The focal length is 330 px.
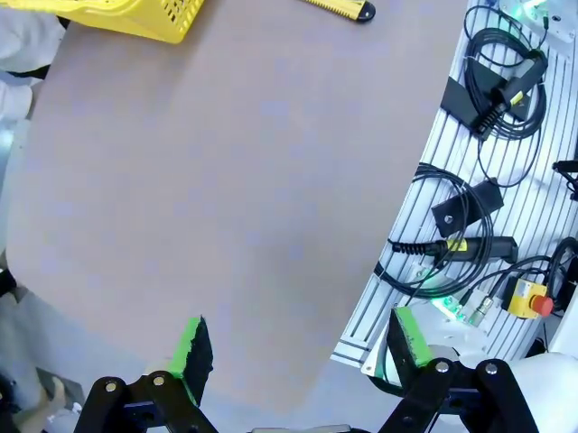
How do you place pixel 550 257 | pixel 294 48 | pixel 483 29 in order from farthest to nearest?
pixel 550 257, pixel 483 29, pixel 294 48

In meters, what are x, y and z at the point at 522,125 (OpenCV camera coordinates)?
(0.462, -0.211, 0.518)

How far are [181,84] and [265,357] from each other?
40.5 centimetres

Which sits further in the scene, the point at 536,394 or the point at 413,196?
the point at 413,196

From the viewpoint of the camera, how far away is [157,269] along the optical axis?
1.422 ft

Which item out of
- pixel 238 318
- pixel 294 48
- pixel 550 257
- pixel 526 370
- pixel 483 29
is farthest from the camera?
pixel 550 257

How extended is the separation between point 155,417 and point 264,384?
0.403 metres

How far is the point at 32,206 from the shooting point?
0.421m

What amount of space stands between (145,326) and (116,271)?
0.094 metres

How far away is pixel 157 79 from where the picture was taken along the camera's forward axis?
392mm

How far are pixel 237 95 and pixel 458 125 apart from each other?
0.407 metres

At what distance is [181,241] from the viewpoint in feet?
1.401

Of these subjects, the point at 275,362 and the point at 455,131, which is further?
the point at 455,131

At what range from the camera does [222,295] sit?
43.8 cm

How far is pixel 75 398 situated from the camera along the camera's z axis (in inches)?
59.36

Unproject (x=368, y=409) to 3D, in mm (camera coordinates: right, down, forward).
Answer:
(375, 883, 1415)

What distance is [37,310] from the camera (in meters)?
1.420

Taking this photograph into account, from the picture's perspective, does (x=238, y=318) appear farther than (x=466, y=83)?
No

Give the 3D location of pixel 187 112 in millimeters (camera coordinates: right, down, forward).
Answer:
(-141, -158, 400)

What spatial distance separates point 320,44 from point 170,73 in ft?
0.680

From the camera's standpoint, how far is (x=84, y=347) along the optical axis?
1.444 meters

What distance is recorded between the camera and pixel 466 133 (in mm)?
538
